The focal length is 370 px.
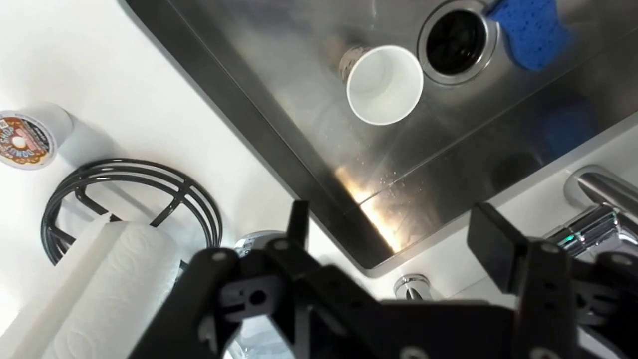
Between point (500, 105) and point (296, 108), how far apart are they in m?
0.312

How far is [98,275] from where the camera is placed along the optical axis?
0.270 m

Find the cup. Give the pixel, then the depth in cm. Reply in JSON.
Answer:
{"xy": [385, 84], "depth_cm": 48.8}

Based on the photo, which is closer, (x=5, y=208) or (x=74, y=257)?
(x=74, y=257)

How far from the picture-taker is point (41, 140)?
0.941 feet

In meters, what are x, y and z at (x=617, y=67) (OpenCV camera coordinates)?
(0.447, -0.172, 0.553)

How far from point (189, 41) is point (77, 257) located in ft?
0.939

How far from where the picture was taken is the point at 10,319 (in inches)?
16.64

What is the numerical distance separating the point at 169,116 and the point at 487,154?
19.05 inches

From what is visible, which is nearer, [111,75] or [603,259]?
[603,259]

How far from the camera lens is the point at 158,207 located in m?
0.379

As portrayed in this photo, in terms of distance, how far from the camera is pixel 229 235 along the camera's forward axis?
15.99 inches

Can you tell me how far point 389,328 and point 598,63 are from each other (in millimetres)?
652

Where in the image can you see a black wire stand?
[131, 167]

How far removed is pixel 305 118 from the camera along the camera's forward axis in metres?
0.533

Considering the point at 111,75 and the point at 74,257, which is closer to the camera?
the point at 74,257

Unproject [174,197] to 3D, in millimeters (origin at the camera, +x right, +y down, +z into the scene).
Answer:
(-138, 15, 343)

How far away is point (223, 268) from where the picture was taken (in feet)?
0.348

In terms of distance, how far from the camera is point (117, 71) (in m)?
0.313
